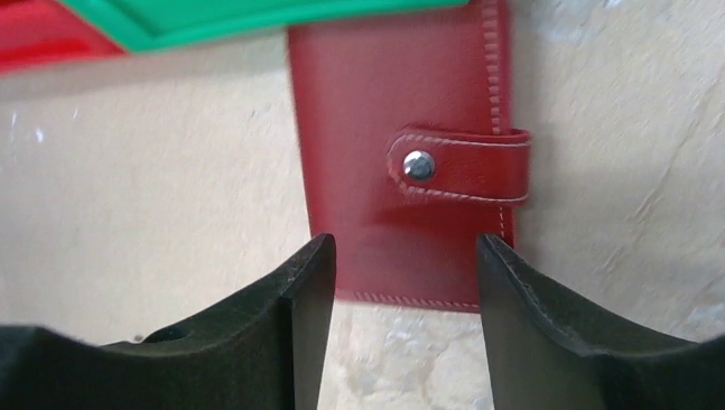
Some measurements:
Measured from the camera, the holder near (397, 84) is 150 mm away.
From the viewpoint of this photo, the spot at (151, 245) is 259 mm away.
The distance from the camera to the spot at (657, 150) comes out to 130 mm.
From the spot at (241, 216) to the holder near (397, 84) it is 104 mm.
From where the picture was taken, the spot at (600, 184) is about 141 mm away.
